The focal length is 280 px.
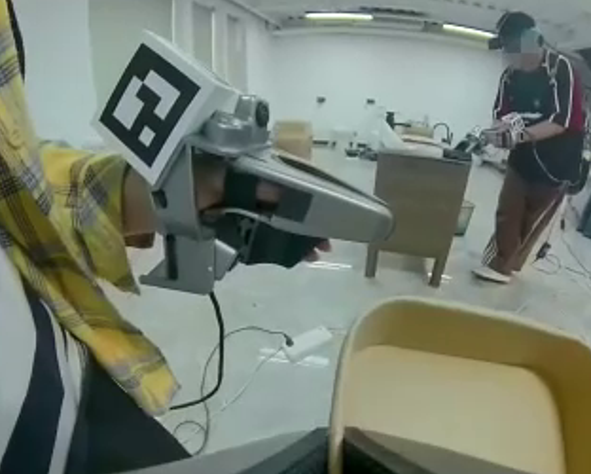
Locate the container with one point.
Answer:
(474, 408)

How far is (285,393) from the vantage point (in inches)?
38.60

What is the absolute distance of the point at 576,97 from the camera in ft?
3.352

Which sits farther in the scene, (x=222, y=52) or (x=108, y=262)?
(x=222, y=52)

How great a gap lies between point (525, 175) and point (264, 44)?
19.545ft

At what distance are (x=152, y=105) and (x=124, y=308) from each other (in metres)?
1.729

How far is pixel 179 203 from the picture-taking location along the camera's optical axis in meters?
0.180

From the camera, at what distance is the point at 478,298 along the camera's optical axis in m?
1.477

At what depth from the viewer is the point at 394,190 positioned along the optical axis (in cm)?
144.2

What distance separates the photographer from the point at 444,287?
1600mm

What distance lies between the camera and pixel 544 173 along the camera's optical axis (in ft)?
4.151

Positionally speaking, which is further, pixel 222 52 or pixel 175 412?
pixel 222 52

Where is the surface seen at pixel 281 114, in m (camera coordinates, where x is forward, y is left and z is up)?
(6.429, 0.353, 2.735)

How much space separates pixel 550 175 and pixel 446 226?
69.5 centimetres

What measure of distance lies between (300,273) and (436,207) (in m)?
0.880

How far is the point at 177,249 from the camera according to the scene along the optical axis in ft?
0.687

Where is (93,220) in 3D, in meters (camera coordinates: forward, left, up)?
(0.211, 0.159, 0.018)

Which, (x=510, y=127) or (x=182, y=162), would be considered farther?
(x=510, y=127)
